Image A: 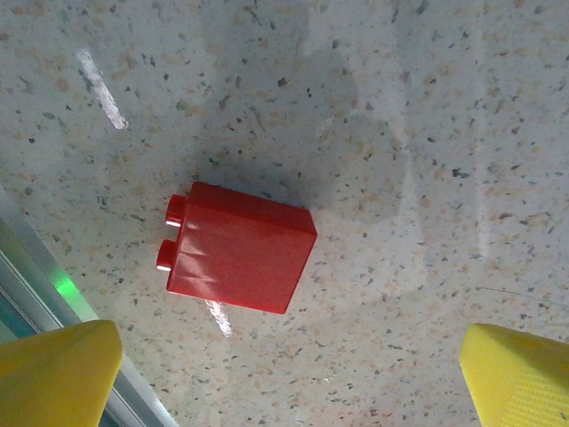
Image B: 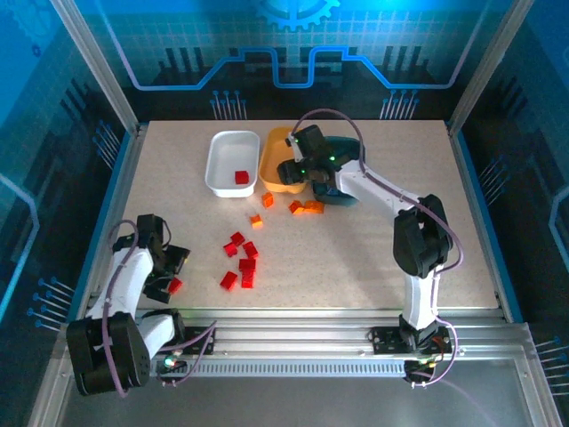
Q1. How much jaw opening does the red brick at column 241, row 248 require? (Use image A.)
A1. 1.5 inches

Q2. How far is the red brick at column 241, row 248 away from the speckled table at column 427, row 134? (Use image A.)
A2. 2.6 inches

